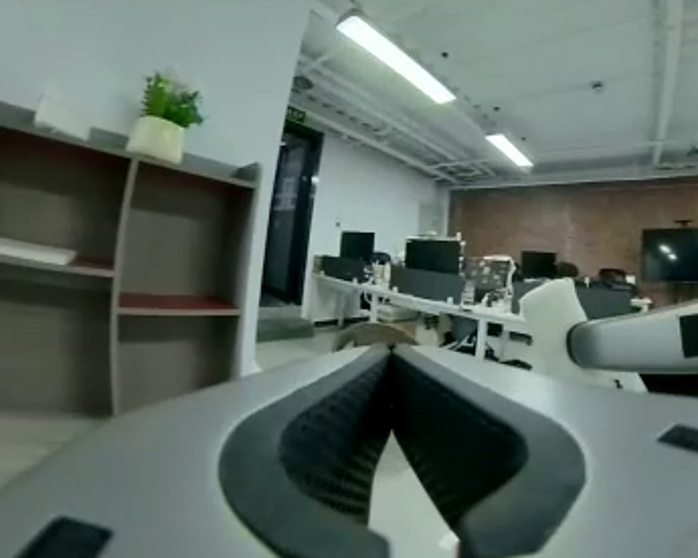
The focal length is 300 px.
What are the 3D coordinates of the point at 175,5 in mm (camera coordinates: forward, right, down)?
(476, -432, -597)

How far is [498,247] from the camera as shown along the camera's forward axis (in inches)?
171.70

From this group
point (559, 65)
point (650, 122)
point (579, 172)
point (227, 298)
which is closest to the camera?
point (227, 298)

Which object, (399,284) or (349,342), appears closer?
(349,342)

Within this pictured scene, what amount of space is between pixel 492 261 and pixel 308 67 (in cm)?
216.4

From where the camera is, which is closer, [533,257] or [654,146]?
[654,146]

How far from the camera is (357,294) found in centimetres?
402.5

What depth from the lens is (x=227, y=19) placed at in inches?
22.17

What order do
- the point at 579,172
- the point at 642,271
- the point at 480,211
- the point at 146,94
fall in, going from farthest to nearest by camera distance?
1. the point at 480,211
2. the point at 579,172
3. the point at 642,271
4. the point at 146,94

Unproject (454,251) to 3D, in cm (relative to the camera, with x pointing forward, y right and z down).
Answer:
(232.1, 82.7, -19.6)

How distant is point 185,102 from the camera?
469 millimetres

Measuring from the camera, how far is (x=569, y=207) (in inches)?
139.53

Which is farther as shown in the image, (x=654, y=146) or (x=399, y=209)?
(x=399, y=209)

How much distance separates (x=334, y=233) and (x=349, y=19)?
2639mm

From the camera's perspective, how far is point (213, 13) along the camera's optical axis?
537mm

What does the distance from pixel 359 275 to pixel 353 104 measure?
6.102 ft

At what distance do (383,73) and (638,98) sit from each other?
2.463 meters

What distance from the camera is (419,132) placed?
315.2 centimetres

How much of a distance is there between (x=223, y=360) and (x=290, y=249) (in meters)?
2.919

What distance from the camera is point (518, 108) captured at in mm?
2465

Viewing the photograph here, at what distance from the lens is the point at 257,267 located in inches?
29.86

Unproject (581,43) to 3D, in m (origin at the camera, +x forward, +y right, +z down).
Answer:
(1.357, 1.662, -1.586)

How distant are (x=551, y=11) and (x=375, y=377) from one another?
233.3cm
